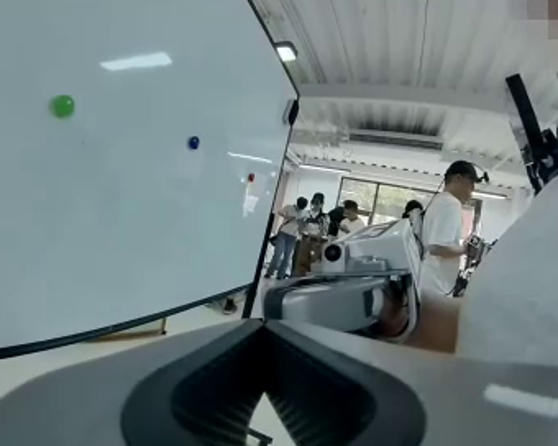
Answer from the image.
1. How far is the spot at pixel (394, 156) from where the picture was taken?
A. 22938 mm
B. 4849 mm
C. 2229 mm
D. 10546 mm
B
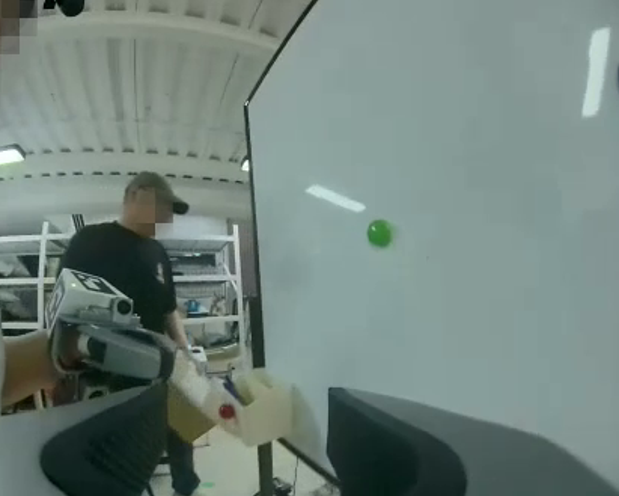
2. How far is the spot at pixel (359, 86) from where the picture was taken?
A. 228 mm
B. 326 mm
B
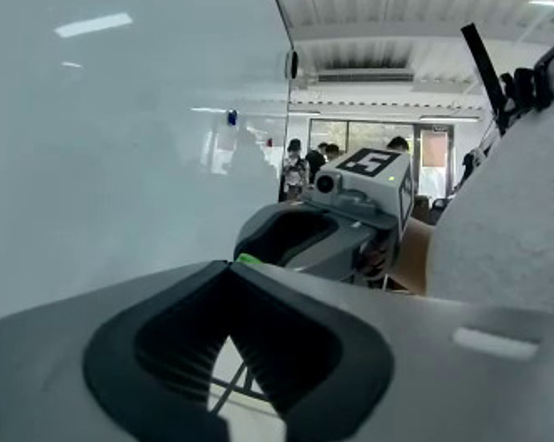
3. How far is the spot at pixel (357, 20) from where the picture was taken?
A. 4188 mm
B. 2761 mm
B
